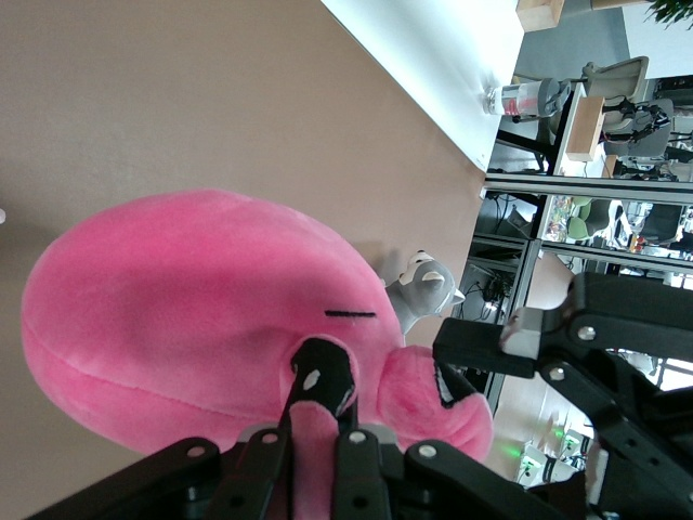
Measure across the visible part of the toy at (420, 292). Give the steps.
Actual size ≈ 10.4 cm
Opposite edges: (407, 268), (433, 314)
Size in the image = √((433 - 407)² + (314 - 268)²) = 53 px
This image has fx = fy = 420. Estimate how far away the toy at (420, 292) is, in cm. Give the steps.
Distance = focal length × actual size / size in the image = 420 × 10.4 / 53 = 82.4 cm
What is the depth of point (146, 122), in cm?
48.9
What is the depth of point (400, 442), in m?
0.160
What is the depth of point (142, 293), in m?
0.176
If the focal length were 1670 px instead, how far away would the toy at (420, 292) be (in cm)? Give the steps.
Distance = focal length × actual size / size in the image = 1670 × 10.4 / 53 = 327.7 cm
